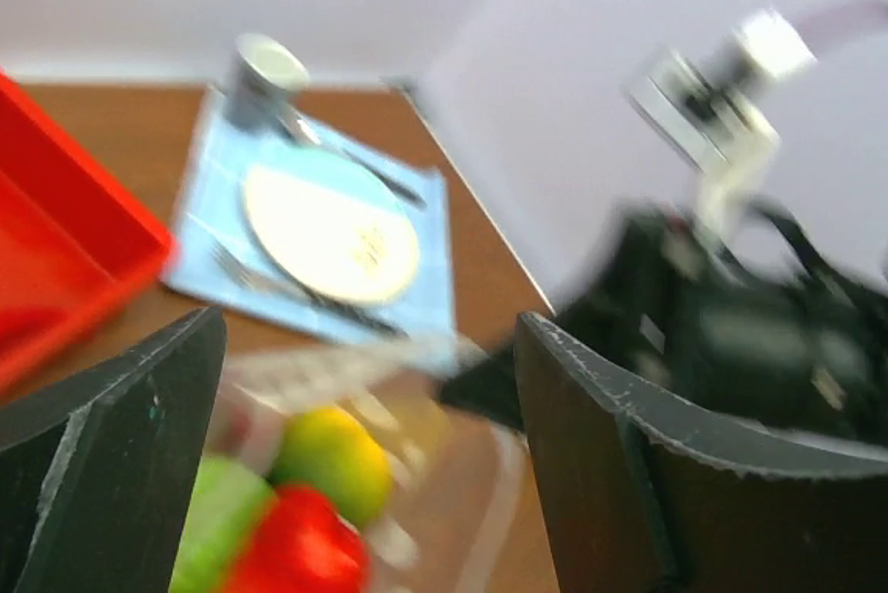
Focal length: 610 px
How far are you from the fork located at (254,280)? Measure from the fingertips.
Answer:
44.1 cm
gripper to the yellow fruit located at (330,453): go left or go right?
Answer:
left
Is the fingertip distance to the red tray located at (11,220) shorter than 93 cm? True or false?
Answer:
true
The yellow fruit located at (330,453) — how far ahead of the fingertips along the approach axis?
Answer:
4.8 cm
